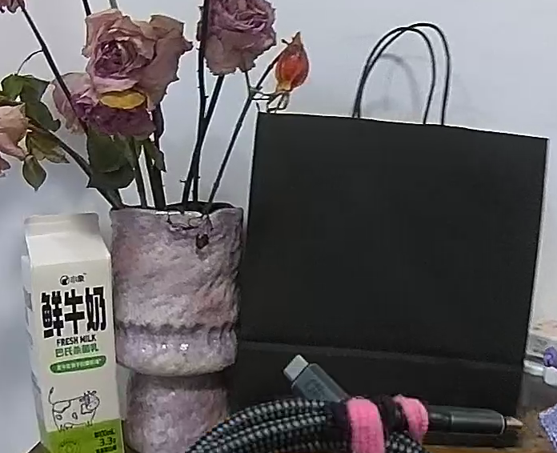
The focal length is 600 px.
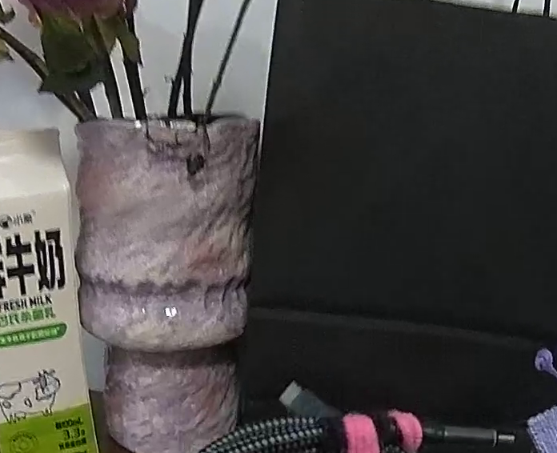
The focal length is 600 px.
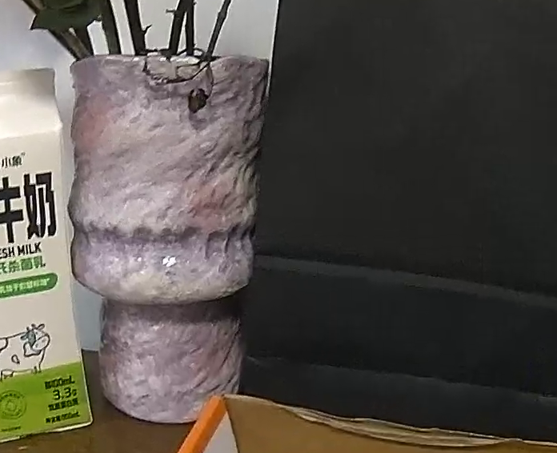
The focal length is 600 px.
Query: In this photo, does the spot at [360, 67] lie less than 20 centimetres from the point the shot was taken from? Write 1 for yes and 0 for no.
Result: 0
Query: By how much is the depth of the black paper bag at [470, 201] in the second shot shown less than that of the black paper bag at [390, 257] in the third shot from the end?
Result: 16.5 centimetres
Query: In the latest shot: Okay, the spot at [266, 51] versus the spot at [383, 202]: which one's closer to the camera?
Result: the spot at [383, 202]
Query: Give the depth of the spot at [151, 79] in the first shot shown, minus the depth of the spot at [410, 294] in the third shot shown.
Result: 9.7 centimetres
